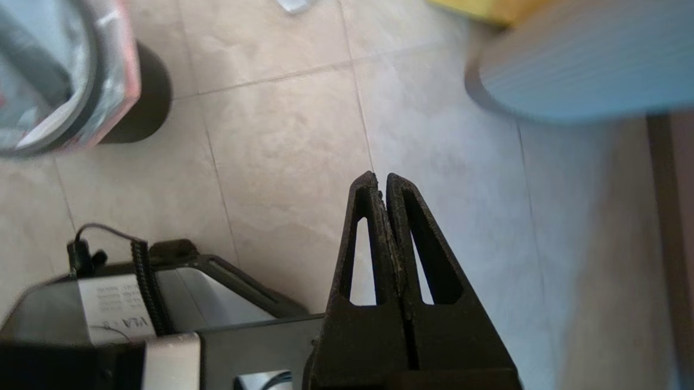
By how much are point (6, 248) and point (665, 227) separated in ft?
4.396

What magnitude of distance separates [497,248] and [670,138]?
0.389 meters

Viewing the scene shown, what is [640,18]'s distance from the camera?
335 mm

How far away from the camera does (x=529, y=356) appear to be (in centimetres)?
79.7

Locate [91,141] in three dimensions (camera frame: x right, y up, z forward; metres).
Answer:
(-0.353, 0.074, 0.534)

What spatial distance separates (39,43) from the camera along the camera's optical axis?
55.8cm

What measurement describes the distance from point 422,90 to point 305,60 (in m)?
0.234

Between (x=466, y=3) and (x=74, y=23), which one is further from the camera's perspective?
(x=466, y=3)

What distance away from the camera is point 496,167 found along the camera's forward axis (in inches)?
30.03

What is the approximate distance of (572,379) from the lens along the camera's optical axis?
801mm

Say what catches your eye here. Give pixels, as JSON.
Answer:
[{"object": "bin", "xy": [144, 98]}]

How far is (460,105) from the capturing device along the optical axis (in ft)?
2.463

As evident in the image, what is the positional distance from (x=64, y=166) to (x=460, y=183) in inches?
30.81

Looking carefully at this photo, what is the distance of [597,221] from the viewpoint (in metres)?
0.774

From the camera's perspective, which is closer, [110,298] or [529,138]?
[110,298]

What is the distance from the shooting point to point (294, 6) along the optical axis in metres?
0.723

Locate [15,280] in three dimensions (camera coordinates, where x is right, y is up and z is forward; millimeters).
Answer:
(-673, -174, 783)

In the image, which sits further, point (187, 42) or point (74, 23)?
point (187, 42)
